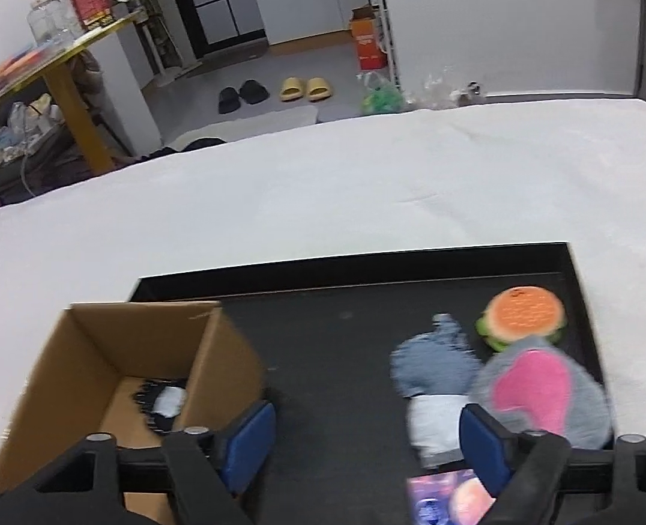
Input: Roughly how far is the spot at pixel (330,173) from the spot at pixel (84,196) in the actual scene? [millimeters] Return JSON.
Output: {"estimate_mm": 492}
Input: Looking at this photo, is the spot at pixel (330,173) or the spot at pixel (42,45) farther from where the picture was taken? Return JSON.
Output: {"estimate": "spot at pixel (42,45)"}
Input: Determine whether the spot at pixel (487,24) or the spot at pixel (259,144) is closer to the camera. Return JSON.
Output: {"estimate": "spot at pixel (259,144)"}
